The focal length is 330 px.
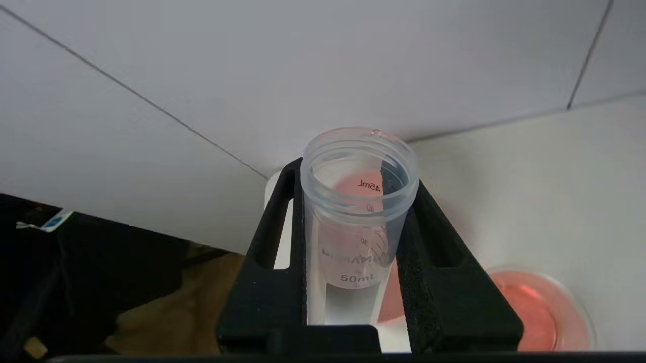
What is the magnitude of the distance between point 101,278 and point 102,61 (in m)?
0.757

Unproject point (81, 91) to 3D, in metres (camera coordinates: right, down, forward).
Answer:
(-0.236, -0.087, 0.319)

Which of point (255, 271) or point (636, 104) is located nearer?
point (255, 271)

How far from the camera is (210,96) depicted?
32.8cm

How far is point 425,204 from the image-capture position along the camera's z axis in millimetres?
98

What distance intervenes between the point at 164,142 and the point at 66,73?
129 mm

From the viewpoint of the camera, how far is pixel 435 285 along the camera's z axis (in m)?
0.072

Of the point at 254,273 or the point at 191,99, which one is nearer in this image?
the point at 254,273

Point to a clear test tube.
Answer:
(358,212)

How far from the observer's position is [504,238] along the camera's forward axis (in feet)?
1.096

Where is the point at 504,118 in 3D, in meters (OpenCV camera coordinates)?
(0.210, -0.069, 0.368)

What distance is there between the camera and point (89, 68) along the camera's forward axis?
0.291m

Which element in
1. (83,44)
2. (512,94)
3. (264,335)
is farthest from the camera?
(512,94)

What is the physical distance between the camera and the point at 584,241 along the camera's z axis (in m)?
0.305

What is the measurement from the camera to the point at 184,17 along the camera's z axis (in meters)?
0.243

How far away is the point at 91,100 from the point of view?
0.330m

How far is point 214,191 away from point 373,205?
20.26 inches
